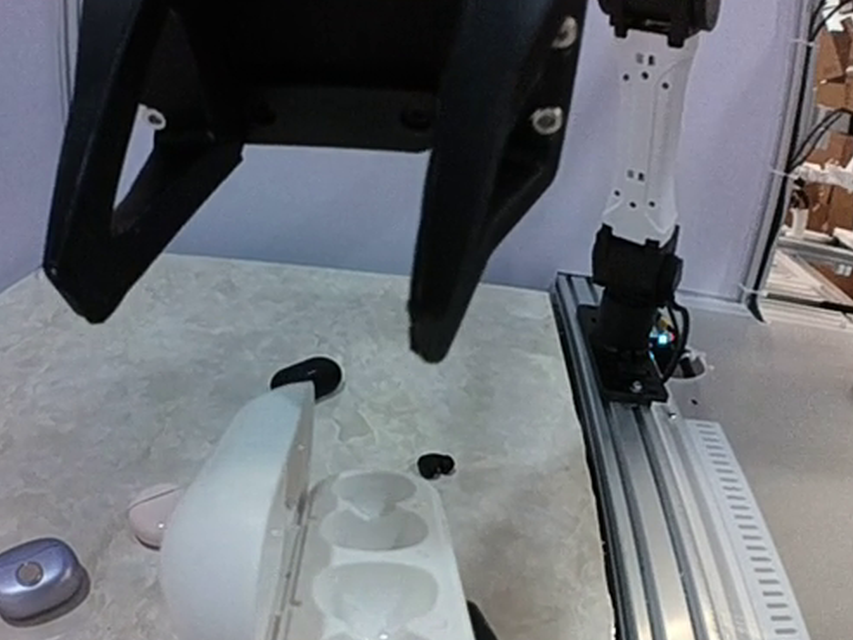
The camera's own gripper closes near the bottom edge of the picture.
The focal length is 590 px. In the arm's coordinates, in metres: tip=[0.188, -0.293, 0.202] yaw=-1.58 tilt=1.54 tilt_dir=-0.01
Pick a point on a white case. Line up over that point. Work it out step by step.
White case: pixel (329, 585)
Spot straight below the gripper: (374, 630)
Error right in the picture ≈ -0.007 m
Error up in the picture ≈ -0.009 m (as if seen from straight overhead; perspective puts the point's pixel above the landing spot)
Picture right, in the arm's axes = (cos(yaw), sin(yaw)) = (cos(-1.58), sin(-1.58)) = (-0.009, -1.000)
Picture up, in the arm's axes = (-sin(yaw), cos(yaw)) = (1.000, -0.009)
Move = error right × picture right + error up × picture up = -0.007 × (-0.009, -1.000) + (-0.009) × (1.000, -0.009) = (-0.009, 0.007) m
Target = tip + move = (0.188, -0.293) + (-0.009, 0.007) = (0.179, -0.286) m
Length of the move = √((-0.009)² + 0.007²) = 0.011 m
Lined up to begin with (within 0.02 m)? 0.011 < 0.02, so yes
